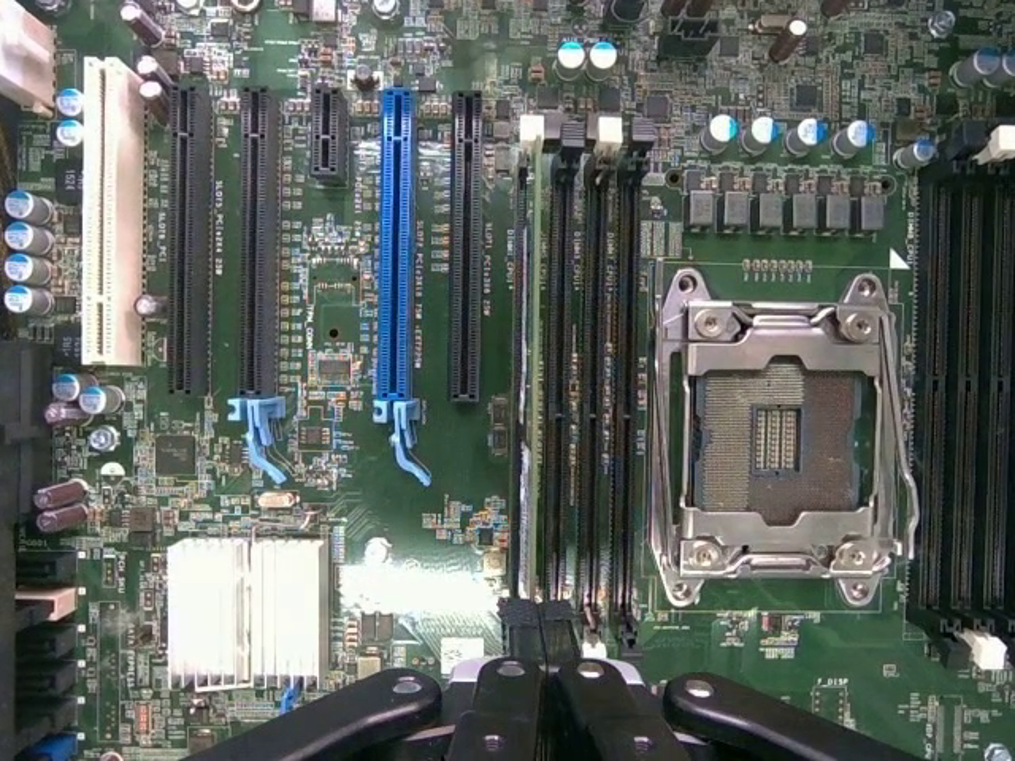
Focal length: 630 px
[request] If you nudge a selection box from the heatsink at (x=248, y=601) to the CPU socket on this image using arrow keys, do you press right or left?
[reply] Right.
[request] Two claims: the heatsink is to the left of the CPU socket, or the heatsink is to the right of the CPU socket, from the camera's view. Which direction appears in the false claim: right or left?
[reply] Right.
[request] Trimming the picture strip by strip from its top, does the heatsink survive longer than the CPU socket?
[reply] Yes.
